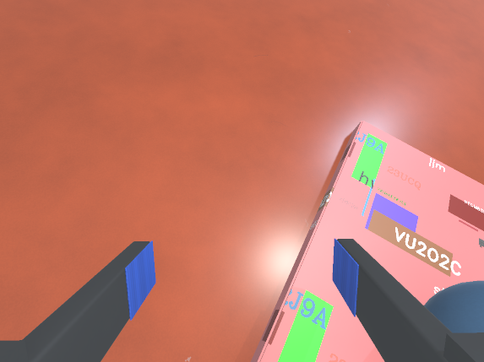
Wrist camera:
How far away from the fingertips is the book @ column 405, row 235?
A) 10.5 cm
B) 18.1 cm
A
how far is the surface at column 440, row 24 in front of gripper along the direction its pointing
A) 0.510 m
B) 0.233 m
B
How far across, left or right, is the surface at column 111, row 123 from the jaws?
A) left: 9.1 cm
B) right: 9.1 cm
A
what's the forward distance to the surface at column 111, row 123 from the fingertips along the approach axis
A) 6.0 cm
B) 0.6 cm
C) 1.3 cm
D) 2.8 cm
A
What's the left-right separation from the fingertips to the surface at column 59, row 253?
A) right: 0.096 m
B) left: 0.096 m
B
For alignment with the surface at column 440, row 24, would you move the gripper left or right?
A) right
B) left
A
